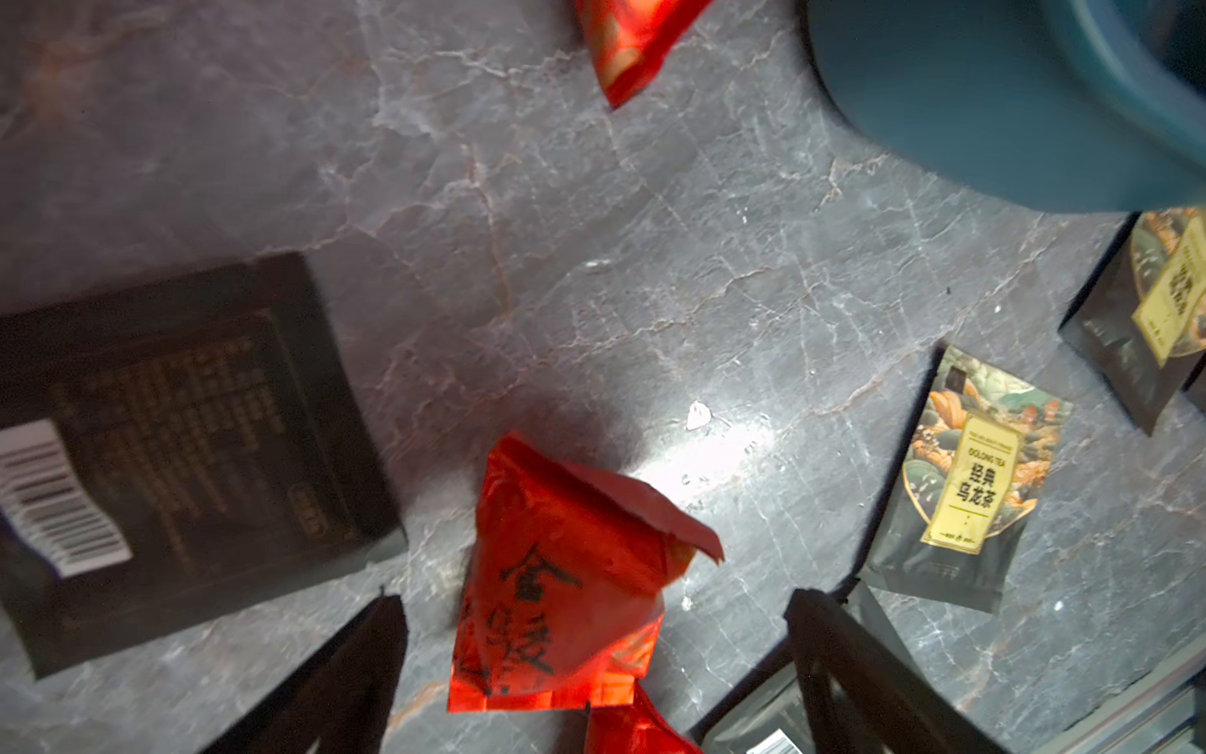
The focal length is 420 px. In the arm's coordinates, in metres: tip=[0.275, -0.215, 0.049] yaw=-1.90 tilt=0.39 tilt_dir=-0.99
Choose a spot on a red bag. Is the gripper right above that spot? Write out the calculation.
Red bag: pixel (622, 729)
Where the gripper would land: (598, 614)
Error right in the picture ≈ 0.012 m
Error up in the picture ≈ -0.054 m
Picture right, in the arm's axes = (cos(yaw), sin(yaw)) = (cos(-1.90), sin(-1.90)) = (-0.323, -0.946)
Picture up, in the arm's axes = (-sin(yaw), cos(yaw)) = (0.946, -0.323)
Move = error right × picture right + error up × picture up = 0.012 × (-0.323, -0.946) + (-0.054) × (0.946, -0.323) = (-0.055, 0.006) m
New position = tip + move = (0.275, -0.215) + (-0.055, 0.006) = (0.220, -0.209) m
Length of the move = √((-0.055)² + 0.006²) = 0.055 m
Lined up (within 0.02 m)? 0.055 ≥ 0.02, so no
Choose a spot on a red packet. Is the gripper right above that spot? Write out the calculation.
Red packet: pixel (584, 540)
Where the gripper would land: (598, 614)
Error right in the picture ≈ -0.004 m
Error up in the picture ≈ 0.022 m
Picture right, in the arm's axes = (cos(yaw), sin(yaw)) = (cos(-1.90), sin(-1.90)) = (-0.323, -0.946)
Picture up, in the arm's axes = (-sin(yaw), cos(yaw)) = (0.946, -0.323)
Move = error right × picture right + error up × picture up = -0.004 × (-0.323, -0.946) + 0.022 × (0.946, -0.323) = (0.022, -0.003) m
New position = tip + move = (0.275, -0.215) + (0.022, -0.003) = (0.297, -0.218) m
Length of the move = √(0.022² + (-0.003)²) = 0.022 m
Lined up (within 0.02 m)? 0.022 ≥ 0.02, so no
